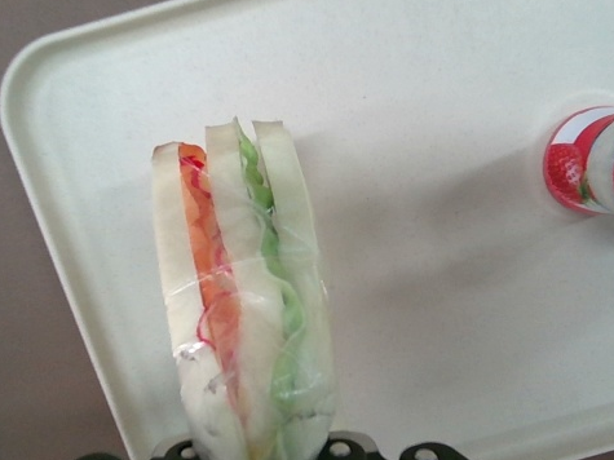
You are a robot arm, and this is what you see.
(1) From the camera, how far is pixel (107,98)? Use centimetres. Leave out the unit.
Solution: 22.3
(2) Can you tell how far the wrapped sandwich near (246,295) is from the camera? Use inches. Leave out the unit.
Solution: 5.2
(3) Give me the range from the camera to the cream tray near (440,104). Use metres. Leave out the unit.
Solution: 0.231
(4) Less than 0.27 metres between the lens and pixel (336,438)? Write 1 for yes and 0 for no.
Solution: 1
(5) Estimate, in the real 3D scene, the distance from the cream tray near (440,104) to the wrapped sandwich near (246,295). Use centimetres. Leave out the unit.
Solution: 14.6
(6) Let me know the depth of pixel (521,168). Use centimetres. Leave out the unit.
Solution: 23.9
